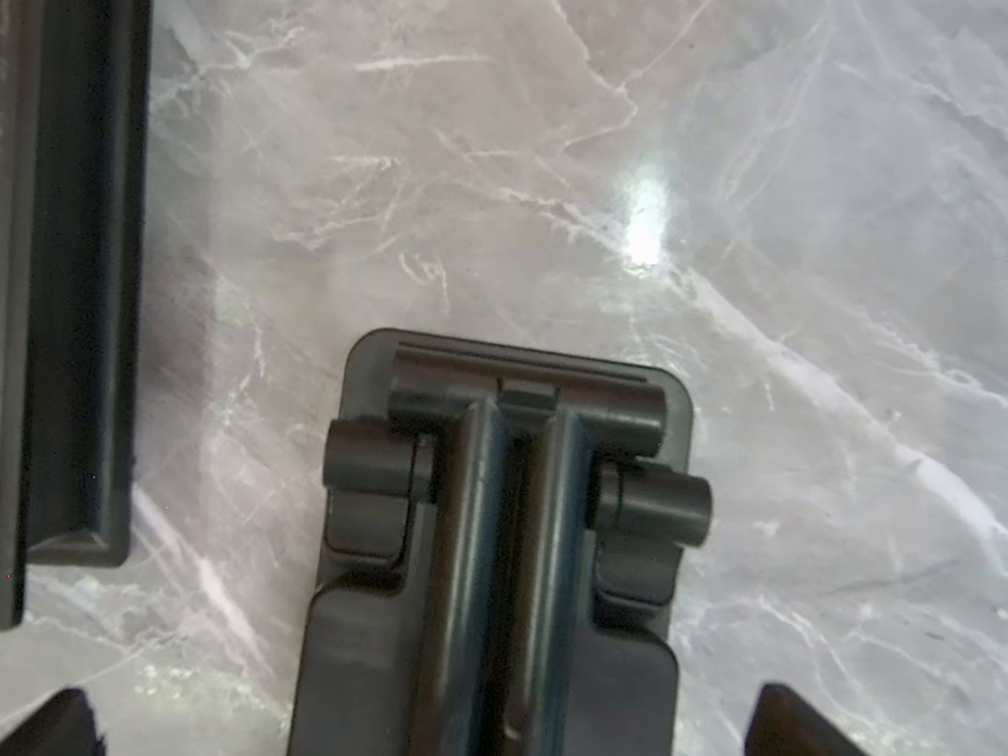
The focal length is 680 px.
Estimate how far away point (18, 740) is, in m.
0.081
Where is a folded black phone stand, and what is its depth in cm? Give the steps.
Position in the image: (486, 637)
Edge pixels: (303, 638), (677, 687)
Apparent span = √((677 - 303)² + (687 - 638)²) = 377 px
Real span ≈ 6.8 cm
Distance from the camera = focal length · real span / apparent span = 680 · 6.8 / 377 = 12.3 cm
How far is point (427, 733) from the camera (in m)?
0.112
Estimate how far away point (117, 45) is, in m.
0.140
